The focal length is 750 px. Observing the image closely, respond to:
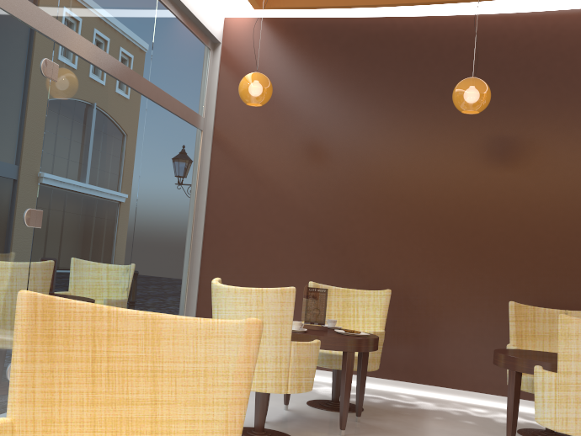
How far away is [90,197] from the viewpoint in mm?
5596

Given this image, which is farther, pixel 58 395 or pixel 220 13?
pixel 220 13

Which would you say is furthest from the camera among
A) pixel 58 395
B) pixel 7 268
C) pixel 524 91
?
pixel 524 91

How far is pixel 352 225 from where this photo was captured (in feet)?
25.4

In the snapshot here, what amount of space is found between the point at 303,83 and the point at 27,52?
12.6 feet

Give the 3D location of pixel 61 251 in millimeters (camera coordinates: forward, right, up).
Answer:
(5224, -1627, -237)

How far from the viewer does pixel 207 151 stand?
8.10 meters

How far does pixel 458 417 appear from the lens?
6.43 meters

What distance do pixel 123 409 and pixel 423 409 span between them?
4954 millimetres

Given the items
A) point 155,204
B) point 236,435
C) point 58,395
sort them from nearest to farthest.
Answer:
point 236,435, point 58,395, point 155,204

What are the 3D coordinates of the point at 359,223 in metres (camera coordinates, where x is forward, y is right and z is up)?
(7.73, 0.71, -0.06)

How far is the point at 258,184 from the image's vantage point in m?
7.99

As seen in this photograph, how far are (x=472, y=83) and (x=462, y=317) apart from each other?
2.46 metres

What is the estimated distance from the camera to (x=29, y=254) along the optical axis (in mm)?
4811

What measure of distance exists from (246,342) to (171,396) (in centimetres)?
36

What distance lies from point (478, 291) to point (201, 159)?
316cm

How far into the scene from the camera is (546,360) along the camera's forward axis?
16.5ft

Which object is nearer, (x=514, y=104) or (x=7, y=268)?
(x=7, y=268)

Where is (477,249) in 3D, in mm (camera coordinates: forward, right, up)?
(7378, 1808, -305)

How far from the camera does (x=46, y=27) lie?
15.7ft

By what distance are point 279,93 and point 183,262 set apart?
6.80ft

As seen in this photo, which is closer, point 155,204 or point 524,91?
point 155,204

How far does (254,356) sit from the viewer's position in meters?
1.83
